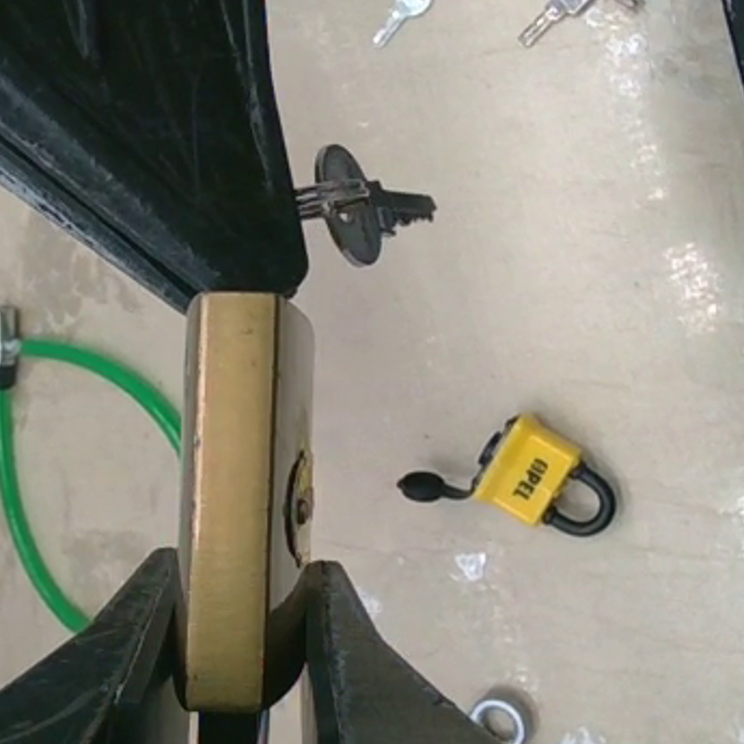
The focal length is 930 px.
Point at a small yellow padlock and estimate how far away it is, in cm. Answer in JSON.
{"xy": [529, 458], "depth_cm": 44.7}
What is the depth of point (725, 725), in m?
0.44
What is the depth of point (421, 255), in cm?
49.2
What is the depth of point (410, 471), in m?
0.51
